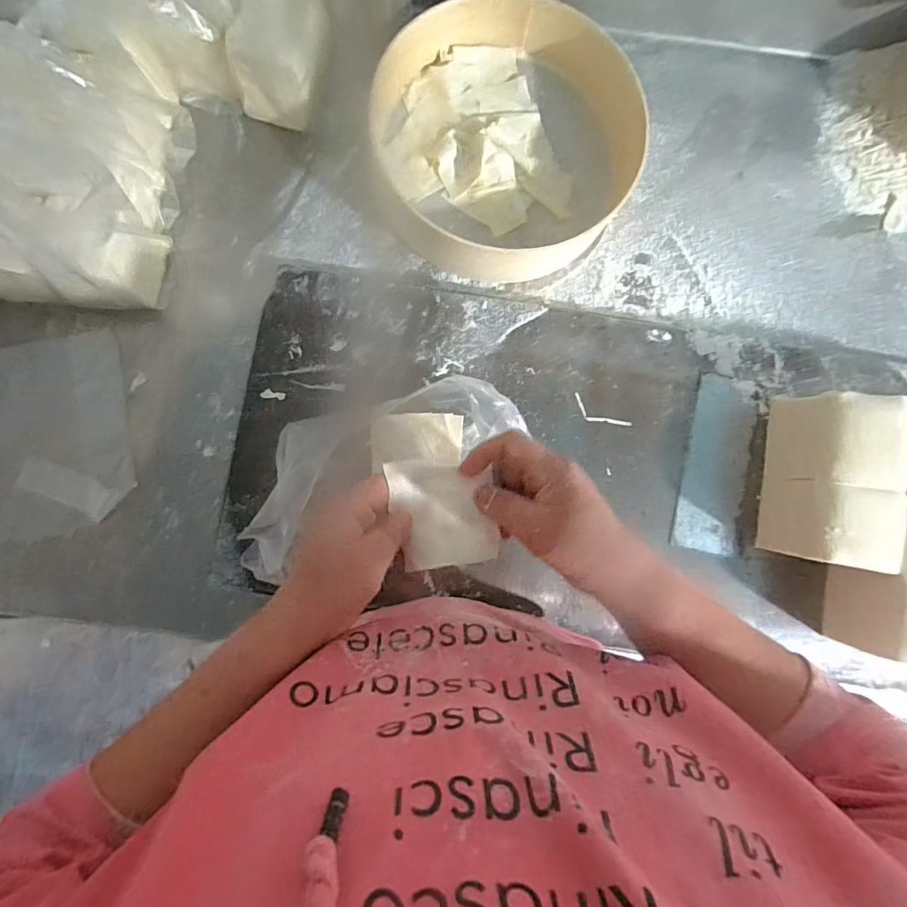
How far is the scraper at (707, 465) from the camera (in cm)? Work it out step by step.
Edges: (732, 380), (703, 553)
Physical size ≈ 19.5 cm
Apparent size = √((732 - 703)² + (553 - 380)²) = 175 px
Focal length ≈ 470 px
Depth = focal length × physical size / apparent size = 470 × 19.5 / 175 = 52.4 cm
